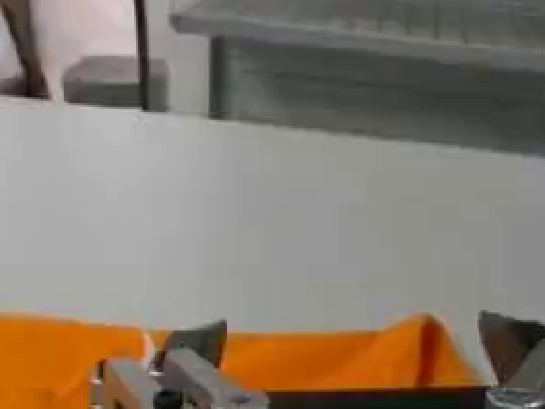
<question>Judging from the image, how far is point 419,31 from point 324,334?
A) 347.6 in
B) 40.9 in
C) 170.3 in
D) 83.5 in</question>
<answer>B) 40.9 in</answer>
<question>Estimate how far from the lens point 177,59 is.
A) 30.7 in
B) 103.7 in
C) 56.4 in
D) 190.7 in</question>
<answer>C) 56.4 in</answer>
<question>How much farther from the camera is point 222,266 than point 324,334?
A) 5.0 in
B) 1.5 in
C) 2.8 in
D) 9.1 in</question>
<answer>C) 2.8 in</answer>
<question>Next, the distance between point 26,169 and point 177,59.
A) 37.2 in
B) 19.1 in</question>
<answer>A) 37.2 in</answer>
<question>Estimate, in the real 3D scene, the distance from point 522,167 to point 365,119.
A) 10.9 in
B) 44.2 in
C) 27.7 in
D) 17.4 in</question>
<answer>B) 44.2 in</answer>
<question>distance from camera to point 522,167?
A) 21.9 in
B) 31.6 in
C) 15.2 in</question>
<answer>A) 21.9 in</answer>
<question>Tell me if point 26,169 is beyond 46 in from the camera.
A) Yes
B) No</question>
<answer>B) No</answer>
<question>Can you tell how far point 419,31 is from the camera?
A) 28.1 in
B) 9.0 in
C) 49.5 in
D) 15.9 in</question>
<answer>C) 49.5 in</answer>
